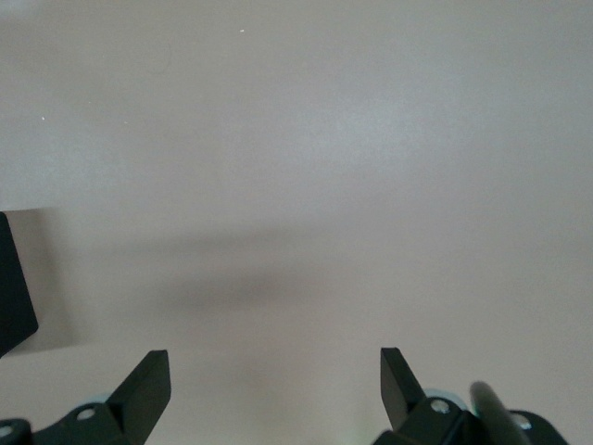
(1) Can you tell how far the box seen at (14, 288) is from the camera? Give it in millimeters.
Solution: 588 mm
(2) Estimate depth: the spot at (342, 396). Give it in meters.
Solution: 0.646 m
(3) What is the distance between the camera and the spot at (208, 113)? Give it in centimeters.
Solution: 58.0 cm
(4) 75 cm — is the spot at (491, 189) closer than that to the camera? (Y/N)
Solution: Y
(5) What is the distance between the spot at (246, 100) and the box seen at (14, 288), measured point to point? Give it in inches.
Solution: 19.4 in
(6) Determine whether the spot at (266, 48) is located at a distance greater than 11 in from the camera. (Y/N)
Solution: Y
